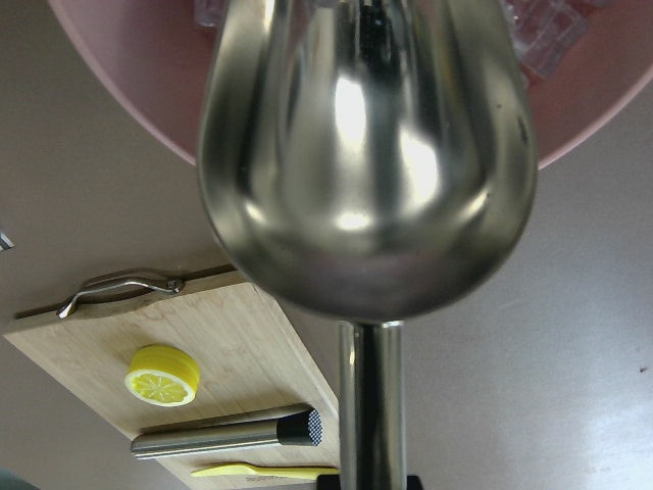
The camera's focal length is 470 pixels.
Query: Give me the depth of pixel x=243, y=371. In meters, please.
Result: About 0.414m.
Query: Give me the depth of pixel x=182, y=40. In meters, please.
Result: About 0.188m.
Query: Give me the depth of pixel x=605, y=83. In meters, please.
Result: About 0.159m.
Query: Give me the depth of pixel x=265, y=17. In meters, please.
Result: About 0.106m.
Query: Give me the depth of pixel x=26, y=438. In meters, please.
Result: About 0.567m.
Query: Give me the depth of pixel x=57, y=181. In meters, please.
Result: About 0.312m.
